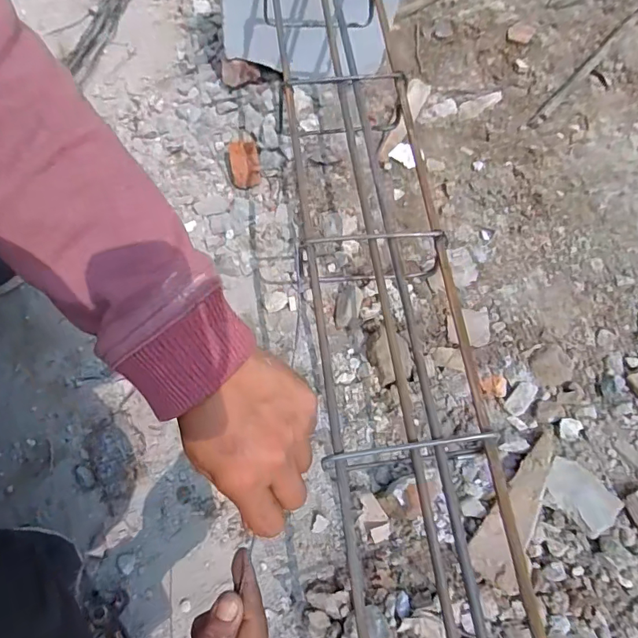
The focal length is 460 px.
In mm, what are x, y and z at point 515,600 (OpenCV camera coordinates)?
(200, 292, 459)

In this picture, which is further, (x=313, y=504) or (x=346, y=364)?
(x=346, y=364)

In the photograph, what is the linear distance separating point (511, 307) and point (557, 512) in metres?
0.268

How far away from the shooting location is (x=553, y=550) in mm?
492

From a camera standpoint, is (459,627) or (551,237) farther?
(551,237)

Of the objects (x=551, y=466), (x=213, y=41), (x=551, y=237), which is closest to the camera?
(x=551, y=466)

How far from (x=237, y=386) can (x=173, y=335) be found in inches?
1.72

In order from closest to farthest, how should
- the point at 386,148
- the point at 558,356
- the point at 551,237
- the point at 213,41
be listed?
1. the point at 558,356
2. the point at 551,237
3. the point at 386,148
4. the point at 213,41

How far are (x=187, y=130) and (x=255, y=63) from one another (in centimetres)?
15.6

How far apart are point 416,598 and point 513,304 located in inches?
15.68

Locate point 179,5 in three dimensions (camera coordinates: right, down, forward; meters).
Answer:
(-0.275, -0.596, 0.930)

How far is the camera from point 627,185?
746mm

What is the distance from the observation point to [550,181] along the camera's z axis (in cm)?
74.9

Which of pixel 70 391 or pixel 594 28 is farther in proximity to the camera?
pixel 594 28

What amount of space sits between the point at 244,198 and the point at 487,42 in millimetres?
552

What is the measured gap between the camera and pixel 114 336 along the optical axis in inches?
8.86

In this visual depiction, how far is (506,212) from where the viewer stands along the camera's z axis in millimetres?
721

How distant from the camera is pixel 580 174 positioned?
759 millimetres

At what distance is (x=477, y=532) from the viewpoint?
1.588 ft

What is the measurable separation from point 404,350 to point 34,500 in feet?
1.567

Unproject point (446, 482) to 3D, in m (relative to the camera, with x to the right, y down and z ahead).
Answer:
(0.145, 0.192, 0.523)

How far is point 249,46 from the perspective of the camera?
0.758m

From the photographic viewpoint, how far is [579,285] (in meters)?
0.657
